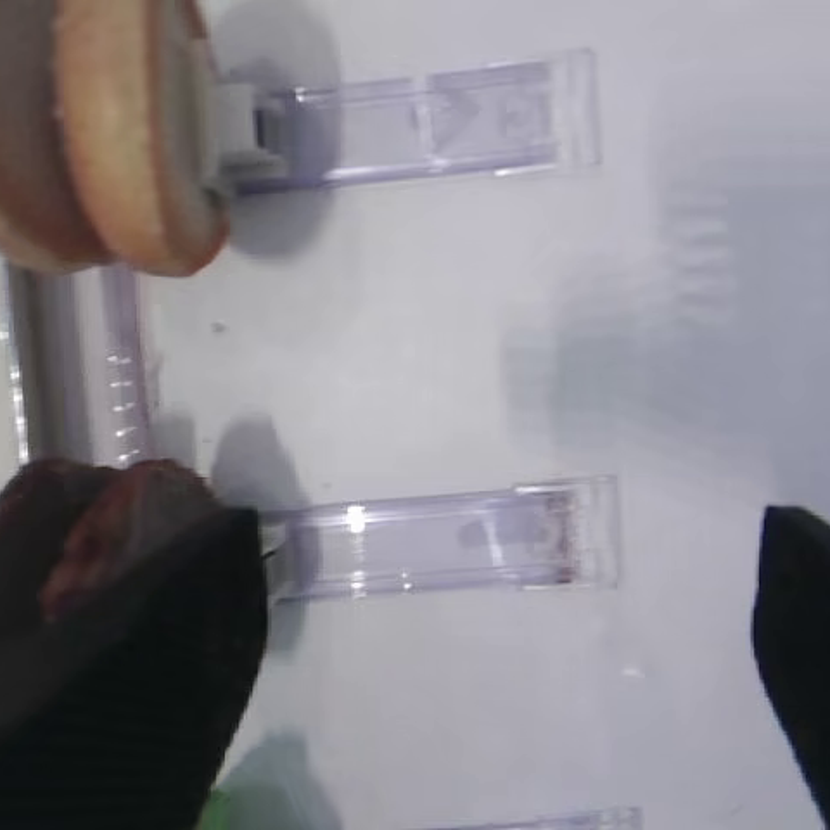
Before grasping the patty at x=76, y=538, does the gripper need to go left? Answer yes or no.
yes
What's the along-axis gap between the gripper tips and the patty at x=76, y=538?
roughly 9.5 cm
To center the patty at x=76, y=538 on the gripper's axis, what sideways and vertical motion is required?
left: 11.7 cm, down: 5.4 cm
